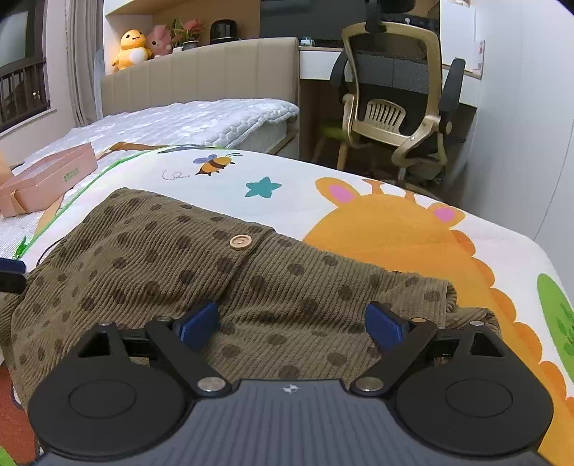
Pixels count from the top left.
From where this photo was taken, how far away is the spot at pixel (372, 104)?
A. 193.0 centimeters
B. 100.0 centimeters
C. 51.8 centimeters
Answer: B
Camera distance of the spot at pixel (414, 251)?
A. 22.6 centimeters
B. 35.0 centimeters
C. 83.6 centimeters
D. 54.1 centimeters
Answer: A
Distance of the spot at pixel (443, 119) from the lens?
A. 139.1 centimeters
B. 43.4 centimeters
C. 77.7 centimeters
Answer: C
Tell me how far into the scene the spot at pixel (207, 328) sits, measured from the camera.
A. 5.3 centimeters
B. 24.7 centimeters
C. 2.5 centimeters
D. 11.4 centimeters
Answer: D
